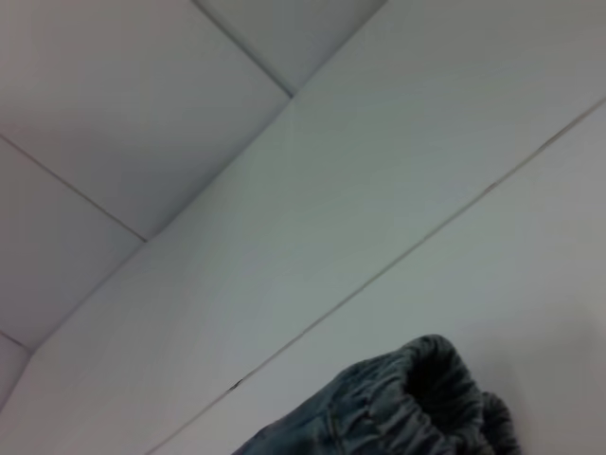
Input: How far from the camera would you say point (328, 40) is? Round it.
Output: I'd say 85cm.
Input: How far from the camera would you say point (383, 343) is? Round it.
Output: I'd say 35cm.
Input: How far from the camera would you say point (21, 172) is? Round it.
Output: I'd say 95cm.
Input: How far from the camera would you say point (507, 401) is? Round it.
Output: I'd say 26cm.
Input: How far from the camera would you say point (83, 311) is? Round it.
Output: I'd say 108cm.
Input: How far from the camera would you say point (118, 295) is? Round it.
Output: I'd say 96cm.
